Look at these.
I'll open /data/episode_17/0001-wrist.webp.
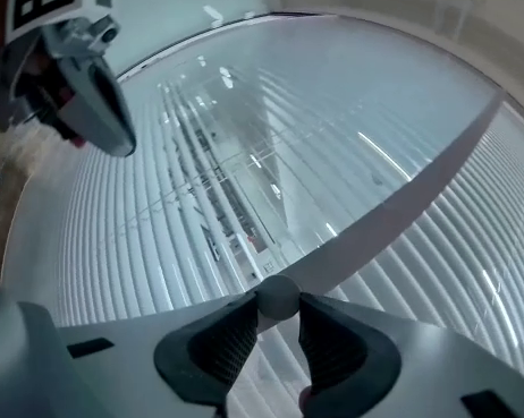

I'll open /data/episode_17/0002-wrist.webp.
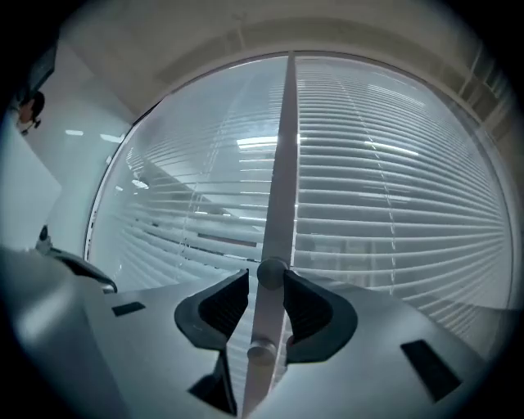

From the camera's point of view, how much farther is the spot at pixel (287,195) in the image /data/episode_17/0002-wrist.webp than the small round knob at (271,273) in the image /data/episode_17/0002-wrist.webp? Approximately 3.7 cm.
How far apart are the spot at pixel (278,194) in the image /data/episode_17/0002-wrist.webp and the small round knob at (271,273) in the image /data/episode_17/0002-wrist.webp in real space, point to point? Approximately 8.9 cm.
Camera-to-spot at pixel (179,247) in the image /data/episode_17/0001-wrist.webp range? Approximately 17.7 cm.
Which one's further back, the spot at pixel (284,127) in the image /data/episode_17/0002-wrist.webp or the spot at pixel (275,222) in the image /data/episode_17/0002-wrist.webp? The spot at pixel (284,127) in the image /data/episode_17/0002-wrist.webp.
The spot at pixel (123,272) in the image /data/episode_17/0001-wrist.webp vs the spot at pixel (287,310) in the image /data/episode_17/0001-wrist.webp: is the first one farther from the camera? Yes.
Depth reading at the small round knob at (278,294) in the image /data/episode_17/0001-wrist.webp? Approximately 11.0 cm.
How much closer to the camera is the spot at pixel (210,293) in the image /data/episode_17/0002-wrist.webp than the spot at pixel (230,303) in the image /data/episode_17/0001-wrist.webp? 3.5 cm.
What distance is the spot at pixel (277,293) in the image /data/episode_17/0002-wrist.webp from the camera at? Approximately 11.0 cm.
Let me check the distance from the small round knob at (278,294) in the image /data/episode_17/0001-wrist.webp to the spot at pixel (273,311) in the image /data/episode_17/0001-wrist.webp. Approximately 1.4 cm.
